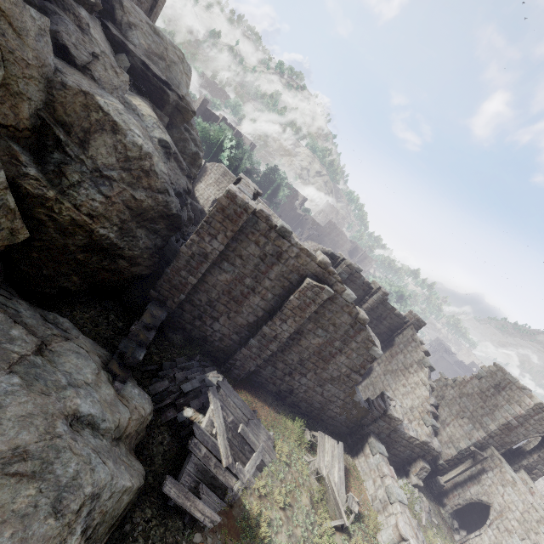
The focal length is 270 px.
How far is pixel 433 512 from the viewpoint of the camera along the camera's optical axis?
57.5ft

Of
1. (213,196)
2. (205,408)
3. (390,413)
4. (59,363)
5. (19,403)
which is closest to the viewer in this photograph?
(19,403)

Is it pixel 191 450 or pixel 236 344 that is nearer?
pixel 191 450

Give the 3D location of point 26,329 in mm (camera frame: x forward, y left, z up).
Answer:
(7484, 6748, -1579)

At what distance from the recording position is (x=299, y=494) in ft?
36.2

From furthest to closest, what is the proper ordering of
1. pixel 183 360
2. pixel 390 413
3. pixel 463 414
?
pixel 463 414 > pixel 390 413 > pixel 183 360

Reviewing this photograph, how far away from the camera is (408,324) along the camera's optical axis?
24578 millimetres

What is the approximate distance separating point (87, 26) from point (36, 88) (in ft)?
19.7

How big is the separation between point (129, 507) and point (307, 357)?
926 cm

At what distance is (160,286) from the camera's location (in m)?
12.0

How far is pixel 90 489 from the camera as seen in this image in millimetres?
5309

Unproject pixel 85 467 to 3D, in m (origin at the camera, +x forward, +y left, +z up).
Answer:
(5.44, 3.73, -3.90)

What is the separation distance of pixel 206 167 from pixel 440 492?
39912mm

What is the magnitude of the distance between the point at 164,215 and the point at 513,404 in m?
25.7

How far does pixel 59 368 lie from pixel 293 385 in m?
11.0

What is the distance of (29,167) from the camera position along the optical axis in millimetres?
7578

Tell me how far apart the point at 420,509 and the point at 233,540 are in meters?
14.0

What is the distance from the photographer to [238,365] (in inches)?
539

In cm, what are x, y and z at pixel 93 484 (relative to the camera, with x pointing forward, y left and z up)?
(538, 352, -419)

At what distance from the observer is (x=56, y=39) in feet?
30.2

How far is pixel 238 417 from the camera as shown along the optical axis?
1061 centimetres

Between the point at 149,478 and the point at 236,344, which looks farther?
the point at 236,344

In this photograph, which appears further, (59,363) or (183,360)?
(183,360)
